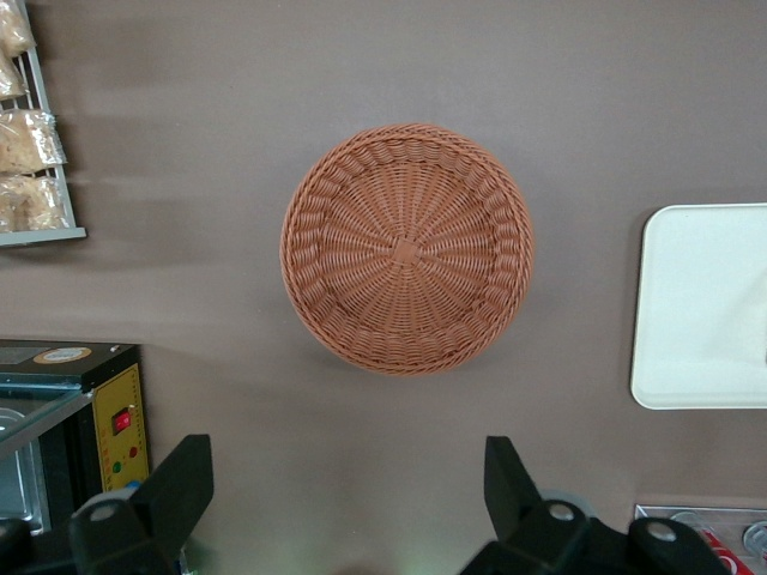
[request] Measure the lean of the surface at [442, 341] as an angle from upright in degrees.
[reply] 42 degrees.
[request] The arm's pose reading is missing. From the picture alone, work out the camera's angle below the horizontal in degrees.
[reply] 78 degrees.
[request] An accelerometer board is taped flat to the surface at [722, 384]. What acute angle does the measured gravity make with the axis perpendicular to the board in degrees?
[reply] 0 degrees.
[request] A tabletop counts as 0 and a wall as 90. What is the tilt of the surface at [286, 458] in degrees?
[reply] 0 degrees.
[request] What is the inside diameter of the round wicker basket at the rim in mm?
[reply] 271 mm.
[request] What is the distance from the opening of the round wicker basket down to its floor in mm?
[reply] 46 mm.
